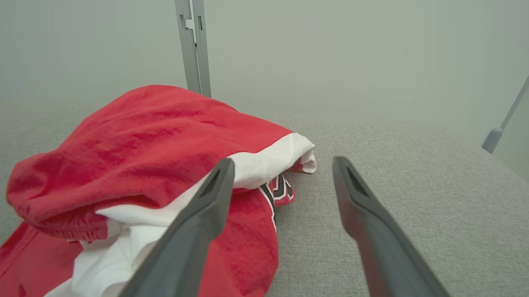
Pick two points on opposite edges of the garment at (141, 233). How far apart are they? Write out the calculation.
Physical span ~ 18.3 cm
Edges: (9, 181), (269, 284)
Apparent span = sqrt((269 - 9)**2 + (284 - 181)**2) = 280 px
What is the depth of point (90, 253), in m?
0.160
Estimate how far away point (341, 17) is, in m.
0.643
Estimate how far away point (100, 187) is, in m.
0.140
